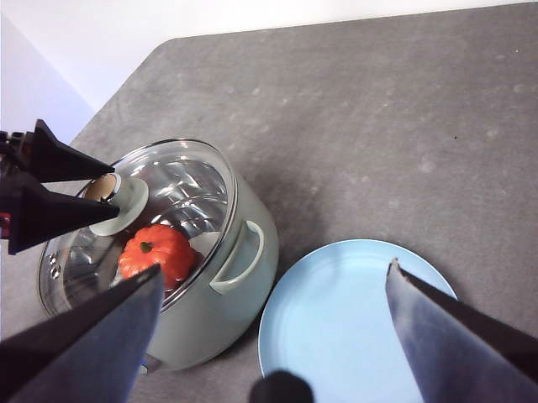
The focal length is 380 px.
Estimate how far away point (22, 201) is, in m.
0.28
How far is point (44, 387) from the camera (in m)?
0.07
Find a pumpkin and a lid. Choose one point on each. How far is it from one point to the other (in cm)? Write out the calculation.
Pumpkin: pixel (155, 243), depth ≈ 41.7 cm
Lid: pixel (187, 180), depth ≈ 47.8 cm
Offset in the image plane ≈ 7.6 cm
Depth offset = 47.8 - 41.7 = 6.1 cm
Total distance = √(offset in the image plane² + depth offset²) = √(7.6² + 6.1²) = 9.7 cm
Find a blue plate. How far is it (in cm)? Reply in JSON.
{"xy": [328, 332], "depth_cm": 39.6}
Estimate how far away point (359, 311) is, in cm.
39.7
